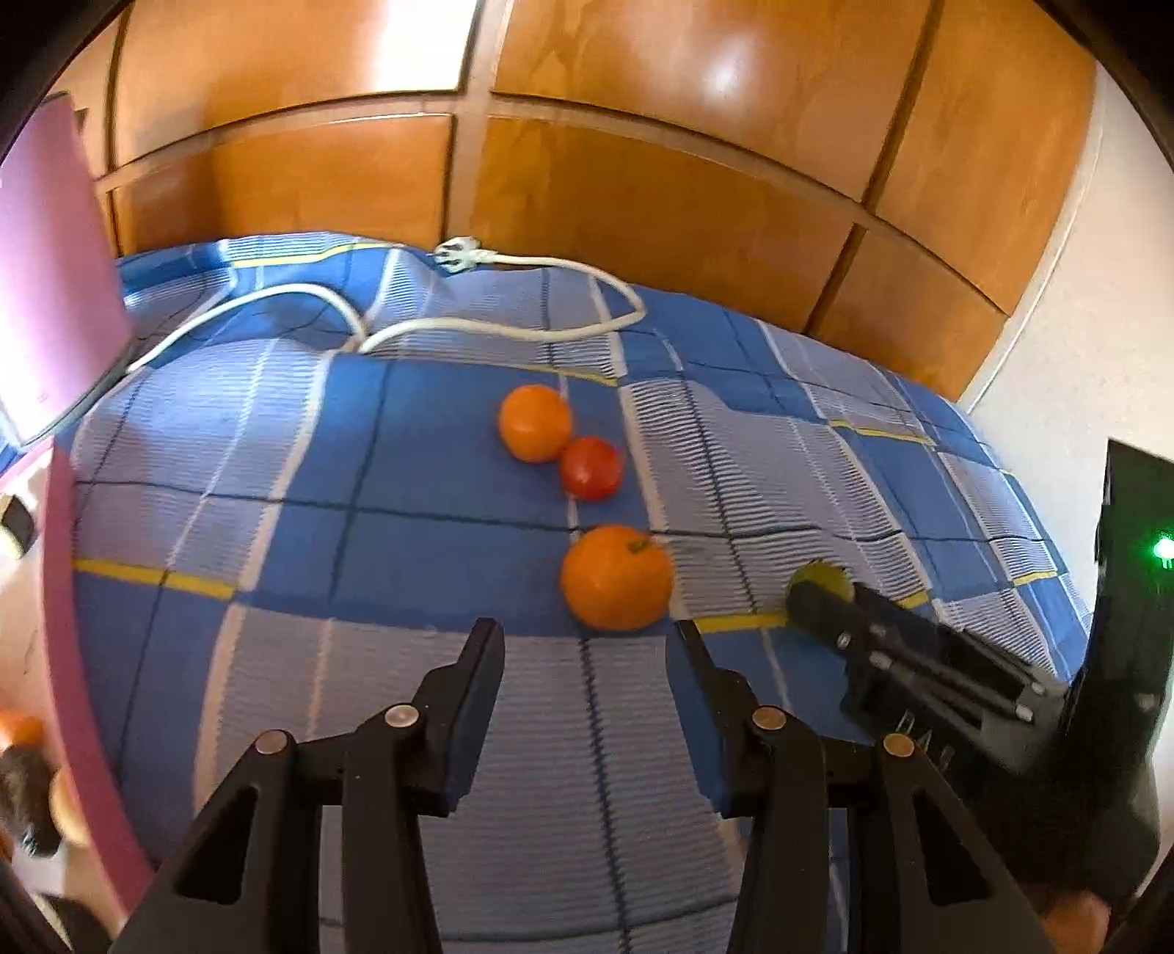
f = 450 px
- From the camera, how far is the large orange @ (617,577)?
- 0.149 m.
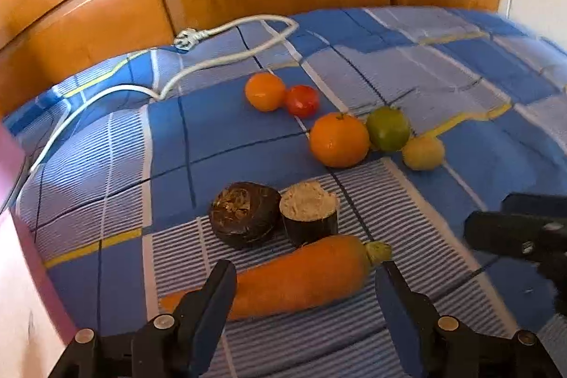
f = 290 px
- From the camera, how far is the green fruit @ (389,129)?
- 0.187 m.
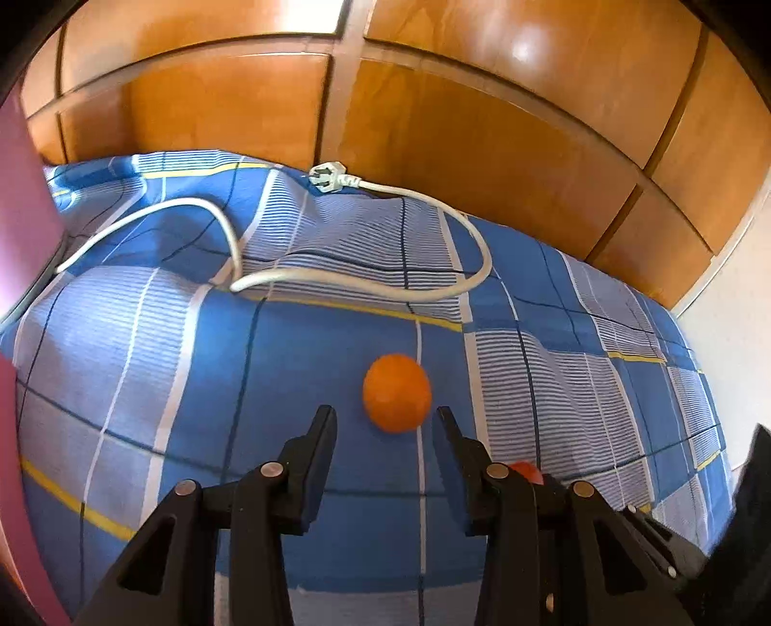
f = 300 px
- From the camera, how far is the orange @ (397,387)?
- 0.136 m.
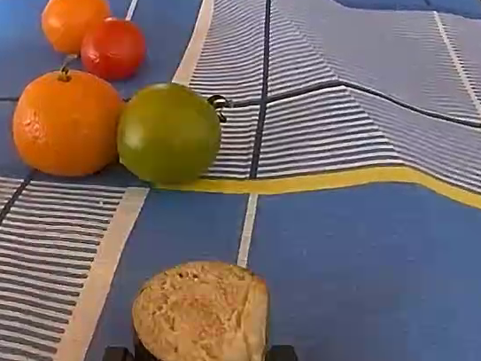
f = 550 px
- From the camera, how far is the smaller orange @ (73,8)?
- 0.238 m.
